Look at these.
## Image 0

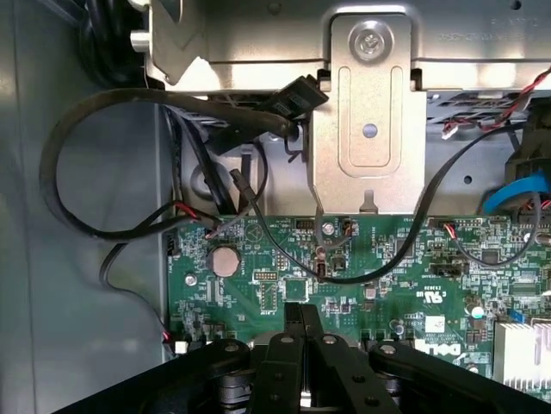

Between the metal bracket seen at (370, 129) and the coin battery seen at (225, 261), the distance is 13.2 cm.
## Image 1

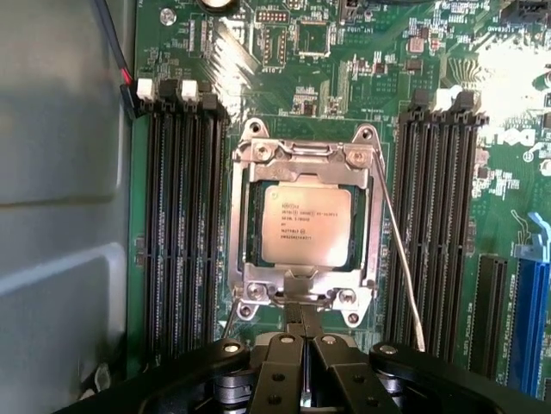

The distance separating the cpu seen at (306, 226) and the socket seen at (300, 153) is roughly 3.5 cm.
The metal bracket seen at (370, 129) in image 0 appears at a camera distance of 14.4 cm.
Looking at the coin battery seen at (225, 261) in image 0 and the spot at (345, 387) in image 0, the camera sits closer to the spot at (345, 387) in image 0.
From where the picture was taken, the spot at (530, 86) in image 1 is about 16.6 cm away.
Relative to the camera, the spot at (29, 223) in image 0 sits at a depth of 11.3 cm.
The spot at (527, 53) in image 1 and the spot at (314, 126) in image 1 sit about 11.0 cm from each other.
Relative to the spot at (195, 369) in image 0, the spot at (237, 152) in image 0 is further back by 15.7 cm.
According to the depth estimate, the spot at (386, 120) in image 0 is 14.4 cm from the camera.
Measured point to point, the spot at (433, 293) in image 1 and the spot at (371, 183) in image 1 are 6.4 cm apart.
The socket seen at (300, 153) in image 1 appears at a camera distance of 16.5 cm.
